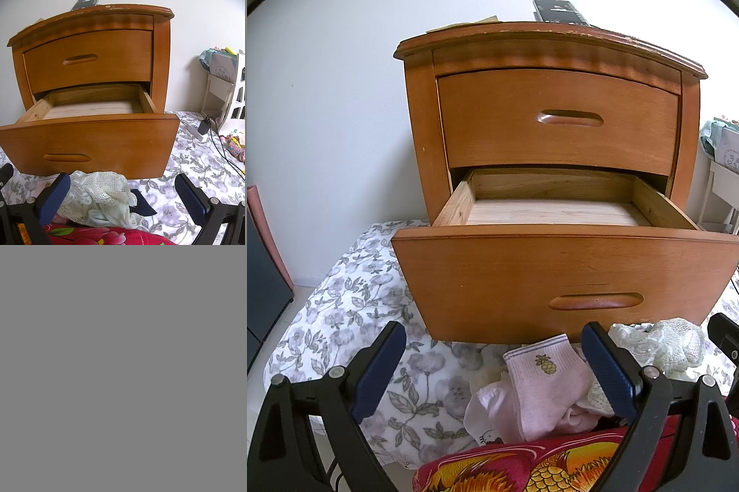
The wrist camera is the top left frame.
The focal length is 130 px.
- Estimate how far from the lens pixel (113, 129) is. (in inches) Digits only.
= 7.1
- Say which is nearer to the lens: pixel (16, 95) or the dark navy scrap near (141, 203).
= dark navy scrap near (141, 203)
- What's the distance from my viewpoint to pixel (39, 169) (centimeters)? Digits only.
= 23.4
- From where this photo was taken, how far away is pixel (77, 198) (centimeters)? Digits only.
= 16.4
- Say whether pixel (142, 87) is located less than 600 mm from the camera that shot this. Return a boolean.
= True
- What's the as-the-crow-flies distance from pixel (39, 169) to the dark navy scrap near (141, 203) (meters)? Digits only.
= 0.283
